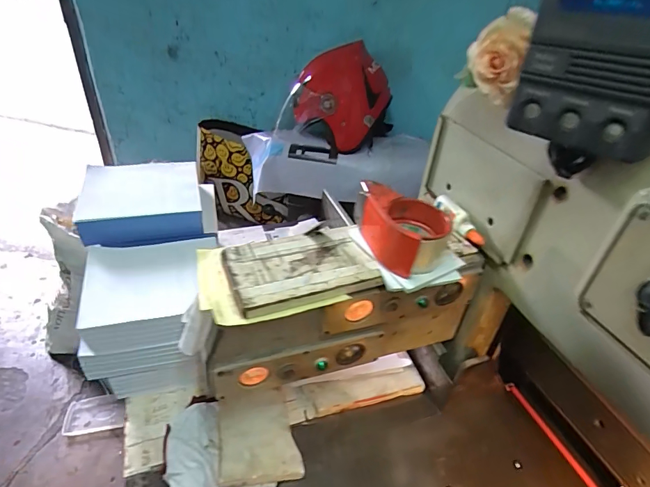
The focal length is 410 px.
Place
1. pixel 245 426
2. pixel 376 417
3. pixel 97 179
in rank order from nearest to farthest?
pixel 245 426, pixel 376 417, pixel 97 179

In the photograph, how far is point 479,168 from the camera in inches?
22.81

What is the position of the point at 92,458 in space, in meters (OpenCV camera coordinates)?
(-0.826, 0.762, 1.457)

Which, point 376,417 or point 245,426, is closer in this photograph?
point 245,426

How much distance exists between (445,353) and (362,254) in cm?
25.9

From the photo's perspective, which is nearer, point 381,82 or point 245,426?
point 245,426

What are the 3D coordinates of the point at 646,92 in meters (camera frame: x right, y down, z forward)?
(0.248, -0.117, 0.317)

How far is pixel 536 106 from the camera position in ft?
1.287

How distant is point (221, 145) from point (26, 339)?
4.566ft

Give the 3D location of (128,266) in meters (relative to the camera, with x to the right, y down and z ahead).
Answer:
(-0.348, 0.041, 0.727)

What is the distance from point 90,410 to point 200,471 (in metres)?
1.297

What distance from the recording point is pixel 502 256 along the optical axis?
1.766ft

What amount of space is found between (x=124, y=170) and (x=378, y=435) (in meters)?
0.677

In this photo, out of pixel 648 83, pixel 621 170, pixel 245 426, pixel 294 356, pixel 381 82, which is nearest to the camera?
pixel 648 83

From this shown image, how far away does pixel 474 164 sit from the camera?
0.589 meters

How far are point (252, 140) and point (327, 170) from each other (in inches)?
11.80

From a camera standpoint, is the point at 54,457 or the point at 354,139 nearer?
the point at 354,139

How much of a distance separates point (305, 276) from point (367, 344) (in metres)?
0.165

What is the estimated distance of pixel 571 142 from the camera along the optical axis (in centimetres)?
38.3

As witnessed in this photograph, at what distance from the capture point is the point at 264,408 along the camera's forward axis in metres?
0.629

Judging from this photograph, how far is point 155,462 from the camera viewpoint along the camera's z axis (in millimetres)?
578

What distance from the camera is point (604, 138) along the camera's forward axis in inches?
13.92

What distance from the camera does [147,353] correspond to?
23.94 inches
